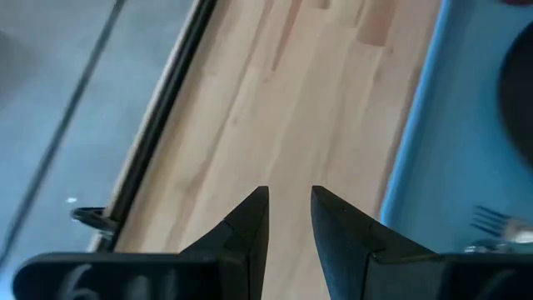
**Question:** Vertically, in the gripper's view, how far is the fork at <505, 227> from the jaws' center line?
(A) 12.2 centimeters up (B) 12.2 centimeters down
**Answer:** (B) 12.2 centimeters down

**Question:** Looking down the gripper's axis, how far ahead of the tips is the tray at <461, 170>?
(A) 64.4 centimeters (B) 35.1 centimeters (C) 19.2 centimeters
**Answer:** (C) 19.2 centimeters

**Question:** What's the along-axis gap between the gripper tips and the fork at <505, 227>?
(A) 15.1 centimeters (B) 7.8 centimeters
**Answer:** (A) 15.1 centimeters

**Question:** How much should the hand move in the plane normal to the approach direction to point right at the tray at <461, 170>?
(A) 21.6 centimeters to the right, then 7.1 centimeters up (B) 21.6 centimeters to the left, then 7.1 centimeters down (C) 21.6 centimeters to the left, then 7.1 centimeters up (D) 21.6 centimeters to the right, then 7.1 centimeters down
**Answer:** (D) 21.6 centimeters to the right, then 7.1 centimeters down

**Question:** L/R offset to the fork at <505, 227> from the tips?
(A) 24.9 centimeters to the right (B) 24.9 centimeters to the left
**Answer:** (A) 24.9 centimeters to the right

